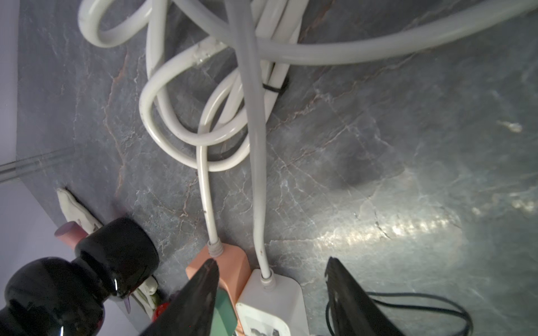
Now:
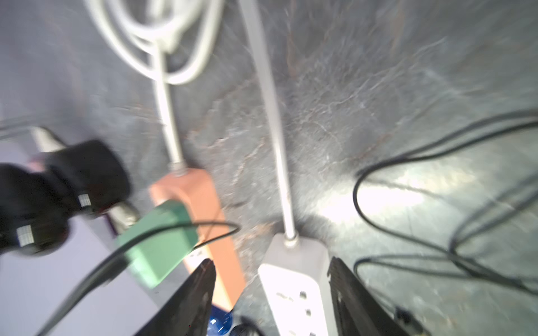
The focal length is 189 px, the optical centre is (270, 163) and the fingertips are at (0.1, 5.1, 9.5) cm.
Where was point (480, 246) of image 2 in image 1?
out of view
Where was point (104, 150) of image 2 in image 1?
[135, 229]
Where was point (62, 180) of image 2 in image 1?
[92, 265]
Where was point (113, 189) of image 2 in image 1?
[143, 268]
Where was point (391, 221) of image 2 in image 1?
out of view
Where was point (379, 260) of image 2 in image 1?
out of view
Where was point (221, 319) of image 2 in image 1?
out of view
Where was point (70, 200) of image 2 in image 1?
[100, 286]
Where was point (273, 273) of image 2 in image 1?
out of view
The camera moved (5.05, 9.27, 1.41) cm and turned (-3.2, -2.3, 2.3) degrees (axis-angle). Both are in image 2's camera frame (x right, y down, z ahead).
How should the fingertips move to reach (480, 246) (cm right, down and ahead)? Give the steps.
Same point in image 1: out of view, so can't triangulate
Depth by eye ≈ 10.3 cm
Right of the camera ≈ 11.5 cm
Down from the camera ≈ 4.3 cm
From the fingertips = (right, down, depth) - fingertips = (11.5, 4.3, 10.3) - (0.1, 5.1, 9.5) = (11.4, -0.8, 0.8) cm
Between the fingers? no
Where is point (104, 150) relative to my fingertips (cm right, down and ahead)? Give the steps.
Same point in image 1: (135, 229)
Lens distortion: small
Without the rotation = (135, 229) rotated by (3.2, 2.3, -2.3) degrees = (151, 221)
Shift in y = 221 - 150 = 71 px
Pixels from centre = 221 - 163 = 58 px
Depth = (focal length · move down - pixels from centre · move ahead) / shift = (189 · 9.27 - 58 · 1.41) / 71 = (1752.03 - 81.78) / 71 = 1670.25 / 71 = 23.5 cm
Right of the camera ≈ -20.8 cm
Down from the camera ≈ -1.5 cm
From the fingertips = (right, down, depth) - fingertips = (-20.8, -1.5, 23.5) - (0.1, 5.1, 9.5) = (-20.9, -6.6, 14.0) cm
Between the fingers? no
